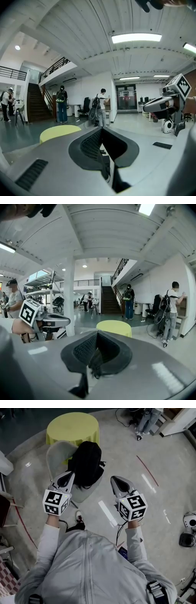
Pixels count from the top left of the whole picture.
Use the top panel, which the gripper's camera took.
distance camera to point x=149, y=82 ... 13 ft
point x=150, y=83 range from camera ... 13 ft
distance from camera to point x=109, y=106 ... 9 ft
point x=84, y=95 or point x=140, y=52 nearer camera ... point x=140, y=52
depth to point x=82, y=102 ... 12 ft
range to point x=112, y=123 ... 9 ft
